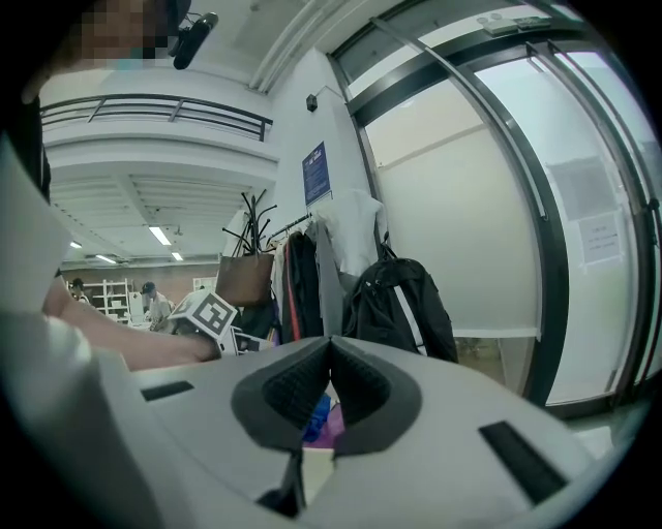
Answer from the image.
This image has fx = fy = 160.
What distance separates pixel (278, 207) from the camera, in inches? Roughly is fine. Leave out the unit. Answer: 63
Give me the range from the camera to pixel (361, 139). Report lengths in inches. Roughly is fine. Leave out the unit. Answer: 43
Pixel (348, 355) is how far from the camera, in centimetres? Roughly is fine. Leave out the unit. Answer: 8
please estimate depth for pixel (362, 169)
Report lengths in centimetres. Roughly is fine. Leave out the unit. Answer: 106
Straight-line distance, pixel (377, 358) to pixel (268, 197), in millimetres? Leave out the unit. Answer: 2156
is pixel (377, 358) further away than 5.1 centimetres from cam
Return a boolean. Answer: True
